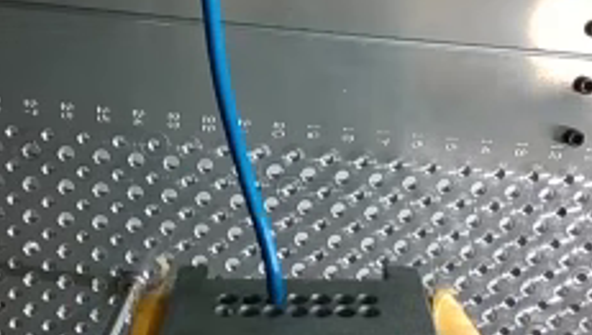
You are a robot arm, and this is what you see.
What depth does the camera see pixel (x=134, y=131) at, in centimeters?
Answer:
44 cm
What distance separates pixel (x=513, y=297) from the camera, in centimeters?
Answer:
47 cm
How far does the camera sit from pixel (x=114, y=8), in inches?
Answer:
17 in
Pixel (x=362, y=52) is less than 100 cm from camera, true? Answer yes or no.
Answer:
Yes
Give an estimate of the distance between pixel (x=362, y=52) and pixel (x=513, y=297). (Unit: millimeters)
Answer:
178 mm
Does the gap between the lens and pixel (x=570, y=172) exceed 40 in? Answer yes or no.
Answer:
No
